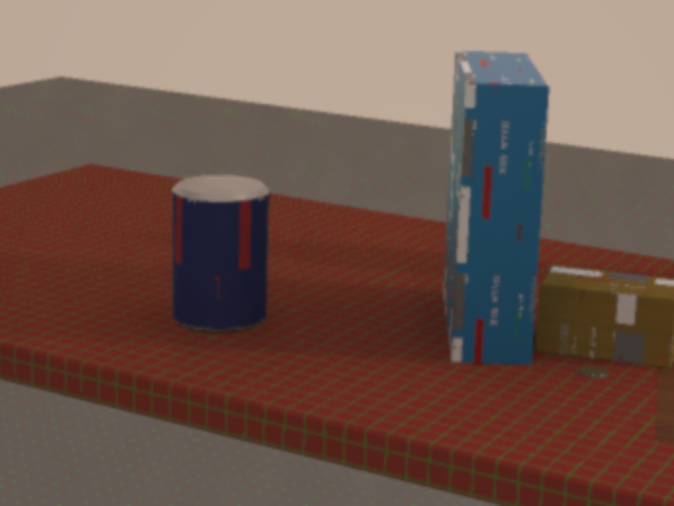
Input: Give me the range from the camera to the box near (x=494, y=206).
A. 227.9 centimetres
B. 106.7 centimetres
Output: B.
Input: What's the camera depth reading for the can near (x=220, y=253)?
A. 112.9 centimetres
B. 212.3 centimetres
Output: A.
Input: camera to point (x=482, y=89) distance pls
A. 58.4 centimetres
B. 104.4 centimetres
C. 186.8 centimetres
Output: B.
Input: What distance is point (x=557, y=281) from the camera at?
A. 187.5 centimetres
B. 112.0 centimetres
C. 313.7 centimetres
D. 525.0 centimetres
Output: B.
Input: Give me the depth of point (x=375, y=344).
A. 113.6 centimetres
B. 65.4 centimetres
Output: A.
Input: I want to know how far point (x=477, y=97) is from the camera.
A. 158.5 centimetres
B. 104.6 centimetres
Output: B.
